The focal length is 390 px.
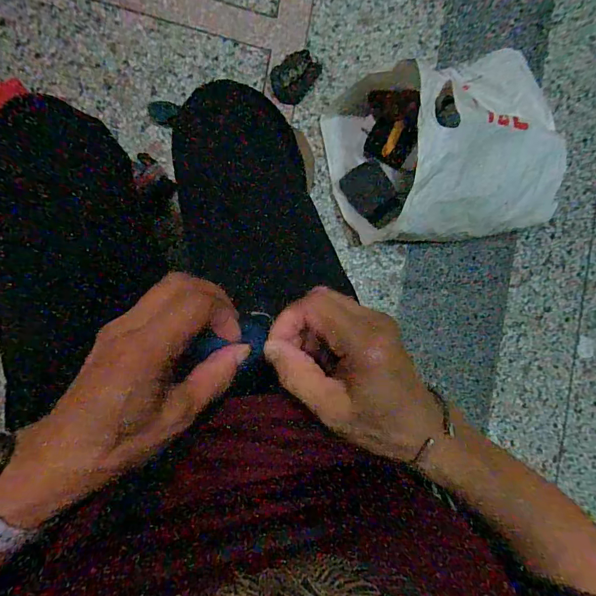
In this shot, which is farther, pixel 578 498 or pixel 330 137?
pixel 578 498

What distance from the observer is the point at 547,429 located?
0.897m

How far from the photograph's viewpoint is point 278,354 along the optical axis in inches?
9.73

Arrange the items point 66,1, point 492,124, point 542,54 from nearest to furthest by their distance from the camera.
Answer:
1. point 492,124
2. point 66,1
3. point 542,54

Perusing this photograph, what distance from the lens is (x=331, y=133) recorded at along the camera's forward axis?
810mm

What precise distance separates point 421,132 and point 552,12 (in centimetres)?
60.2

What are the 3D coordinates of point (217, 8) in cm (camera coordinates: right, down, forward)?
(-15.8, -56.9, 76.8)

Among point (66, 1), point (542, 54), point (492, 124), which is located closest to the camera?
point (492, 124)

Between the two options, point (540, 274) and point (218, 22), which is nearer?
point (218, 22)

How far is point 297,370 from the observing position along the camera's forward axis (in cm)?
24.3

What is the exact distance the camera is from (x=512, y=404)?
884mm

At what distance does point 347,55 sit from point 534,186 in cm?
45.8

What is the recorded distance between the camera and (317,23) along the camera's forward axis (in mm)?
800

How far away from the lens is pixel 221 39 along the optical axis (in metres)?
0.775

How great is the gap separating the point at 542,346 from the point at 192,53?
38.36 inches

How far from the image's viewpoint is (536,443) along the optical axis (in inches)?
35.08

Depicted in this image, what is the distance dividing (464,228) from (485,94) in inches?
10.53

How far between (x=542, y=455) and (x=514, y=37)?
0.941 metres

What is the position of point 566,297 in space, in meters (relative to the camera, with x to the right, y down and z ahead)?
(0.619, -0.001, 0.904)

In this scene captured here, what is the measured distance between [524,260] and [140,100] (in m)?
0.874

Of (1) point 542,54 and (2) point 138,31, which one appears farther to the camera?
(1) point 542,54

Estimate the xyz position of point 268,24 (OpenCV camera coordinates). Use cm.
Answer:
(-6.0, -54.9, 78.5)

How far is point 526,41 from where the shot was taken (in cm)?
86.9
